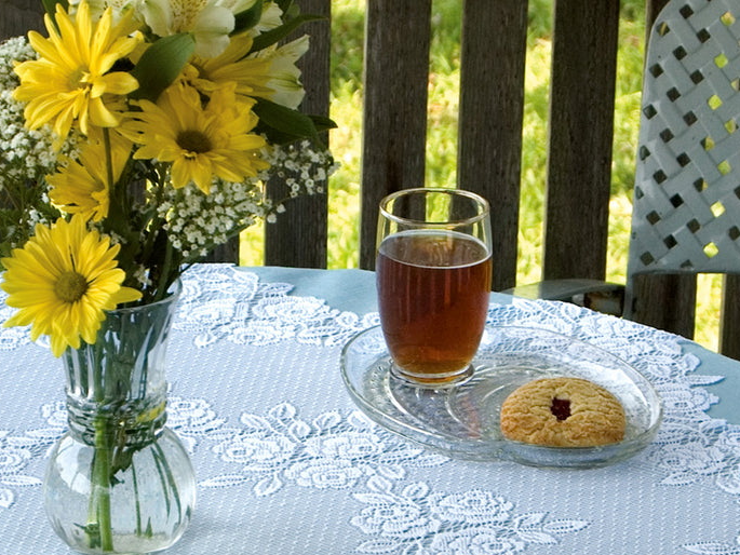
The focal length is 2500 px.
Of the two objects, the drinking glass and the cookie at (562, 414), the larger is the drinking glass.
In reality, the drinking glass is 0.07m wide.
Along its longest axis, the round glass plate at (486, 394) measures 0.21m.
